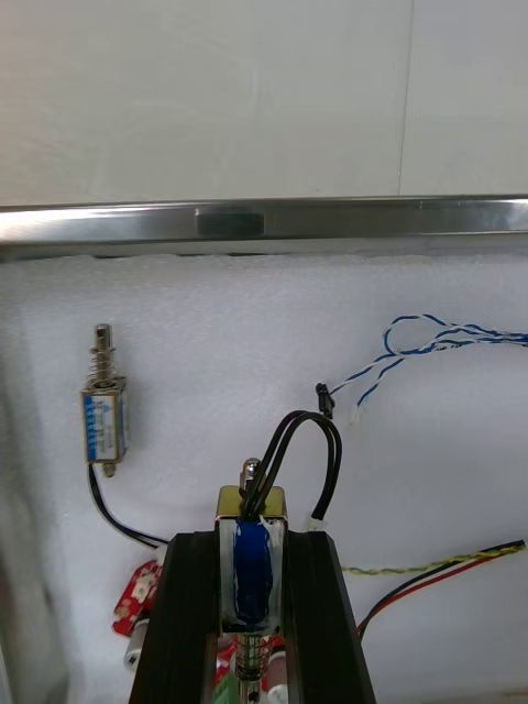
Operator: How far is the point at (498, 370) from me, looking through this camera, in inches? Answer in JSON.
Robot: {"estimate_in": 7.2}
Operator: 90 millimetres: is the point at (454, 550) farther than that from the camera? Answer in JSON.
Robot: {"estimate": true}
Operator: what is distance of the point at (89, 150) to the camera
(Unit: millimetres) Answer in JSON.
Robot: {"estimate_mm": 154}
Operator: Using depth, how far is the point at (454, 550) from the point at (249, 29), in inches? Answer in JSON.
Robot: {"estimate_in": 9.3}
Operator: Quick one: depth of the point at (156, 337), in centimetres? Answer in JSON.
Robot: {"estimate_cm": 17.0}
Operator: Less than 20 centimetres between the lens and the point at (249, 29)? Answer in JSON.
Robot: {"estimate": true}
